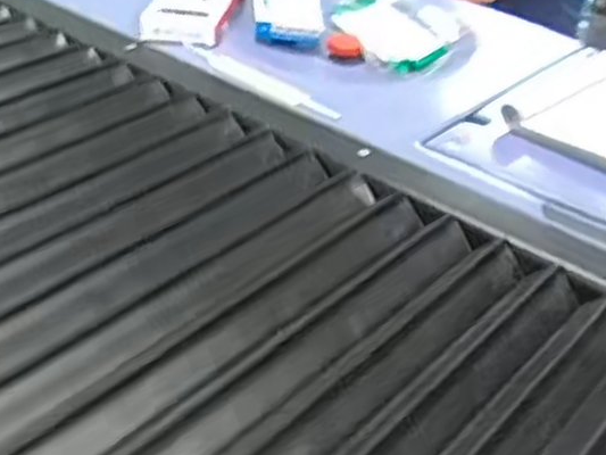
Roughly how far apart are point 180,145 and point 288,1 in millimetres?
292

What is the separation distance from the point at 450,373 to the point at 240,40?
46.4 centimetres

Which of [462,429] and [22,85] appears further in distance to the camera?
[22,85]

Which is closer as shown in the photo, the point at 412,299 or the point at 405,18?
the point at 412,299

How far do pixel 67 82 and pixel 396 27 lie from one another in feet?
1.13

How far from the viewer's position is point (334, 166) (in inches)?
26.73

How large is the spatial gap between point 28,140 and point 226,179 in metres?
0.17

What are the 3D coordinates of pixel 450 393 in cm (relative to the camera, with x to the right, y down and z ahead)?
(8.3, 9.3, 49.4)

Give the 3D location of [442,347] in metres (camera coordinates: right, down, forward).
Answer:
(0.082, 0.070, 0.515)

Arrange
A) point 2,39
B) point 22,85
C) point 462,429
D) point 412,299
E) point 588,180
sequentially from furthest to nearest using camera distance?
point 2,39, point 22,85, point 588,180, point 412,299, point 462,429

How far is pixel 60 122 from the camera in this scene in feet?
2.37

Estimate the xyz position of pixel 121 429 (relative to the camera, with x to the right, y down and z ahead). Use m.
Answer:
(-0.095, 0.106, 0.467)

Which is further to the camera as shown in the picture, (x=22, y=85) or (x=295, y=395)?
(x=22, y=85)

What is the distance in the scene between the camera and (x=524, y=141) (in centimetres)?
69.8

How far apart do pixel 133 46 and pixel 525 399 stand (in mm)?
505

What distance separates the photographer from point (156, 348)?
512 millimetres

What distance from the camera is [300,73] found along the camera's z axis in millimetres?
845

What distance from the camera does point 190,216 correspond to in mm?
618

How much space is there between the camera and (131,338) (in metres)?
0.52

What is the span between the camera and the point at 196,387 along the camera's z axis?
0.49 metres

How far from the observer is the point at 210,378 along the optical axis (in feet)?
1.63

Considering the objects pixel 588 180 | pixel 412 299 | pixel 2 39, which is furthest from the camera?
pixel 2 39

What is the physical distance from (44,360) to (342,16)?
0.57 metres
